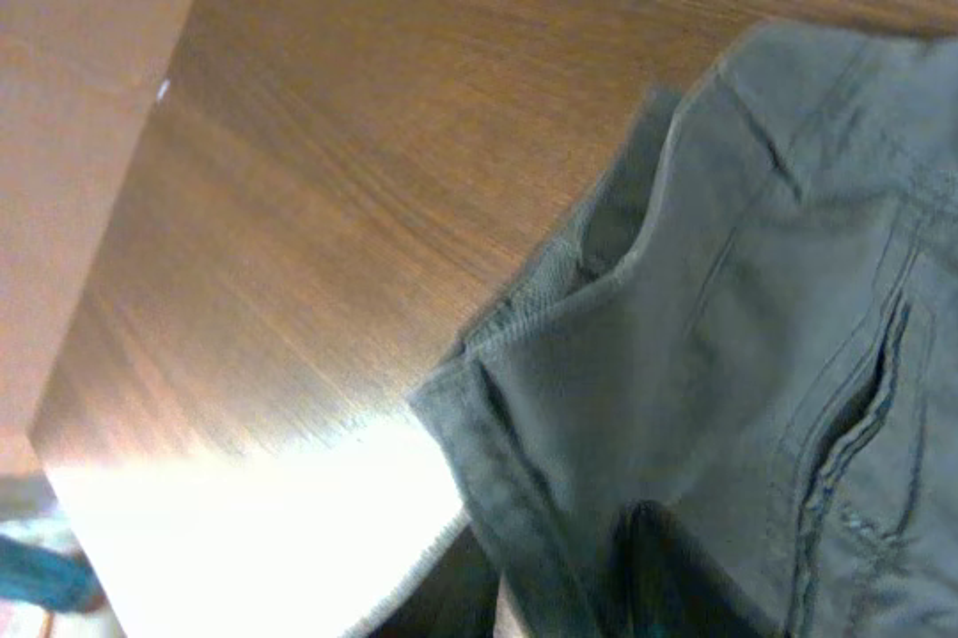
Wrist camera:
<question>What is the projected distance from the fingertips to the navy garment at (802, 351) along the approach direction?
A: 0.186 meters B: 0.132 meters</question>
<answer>B</answer>
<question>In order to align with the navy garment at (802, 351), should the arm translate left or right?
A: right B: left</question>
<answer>A</answer>
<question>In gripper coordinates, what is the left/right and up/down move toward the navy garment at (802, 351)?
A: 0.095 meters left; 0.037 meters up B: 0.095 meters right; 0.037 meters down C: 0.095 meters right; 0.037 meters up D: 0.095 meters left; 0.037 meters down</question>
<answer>B</answer>
